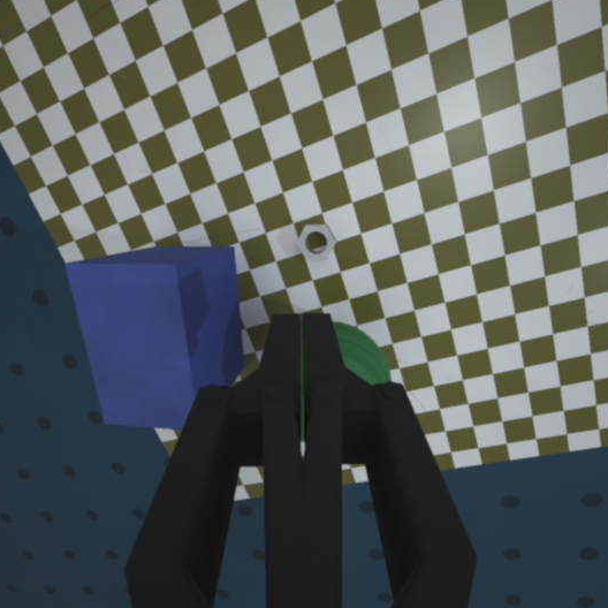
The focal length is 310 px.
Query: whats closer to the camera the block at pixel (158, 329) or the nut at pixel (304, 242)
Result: The block.
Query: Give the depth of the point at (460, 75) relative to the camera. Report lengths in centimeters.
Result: 14.7 centimeters.
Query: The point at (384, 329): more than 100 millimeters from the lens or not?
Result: Yes.
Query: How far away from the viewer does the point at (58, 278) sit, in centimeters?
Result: 21.7 centimeters.
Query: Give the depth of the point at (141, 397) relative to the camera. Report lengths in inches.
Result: 5.9 inches.
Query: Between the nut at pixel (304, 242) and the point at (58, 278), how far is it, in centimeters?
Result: 17.7 centimeters.
